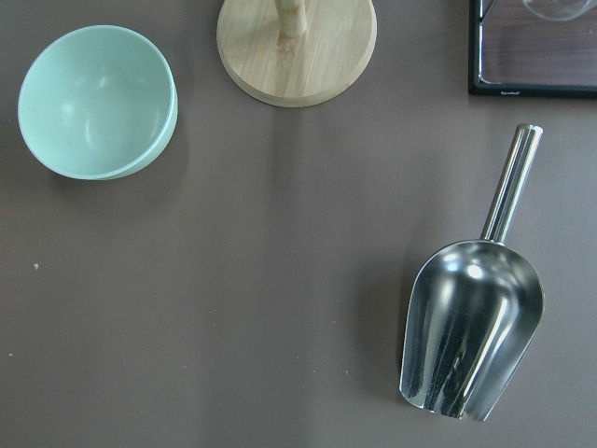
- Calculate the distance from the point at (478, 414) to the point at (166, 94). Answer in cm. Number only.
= 36.7
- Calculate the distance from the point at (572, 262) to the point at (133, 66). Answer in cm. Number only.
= 41.8
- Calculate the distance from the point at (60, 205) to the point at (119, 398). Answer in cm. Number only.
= 18.4
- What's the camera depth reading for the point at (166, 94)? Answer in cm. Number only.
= 37.2
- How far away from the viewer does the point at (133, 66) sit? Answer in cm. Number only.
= 38.7
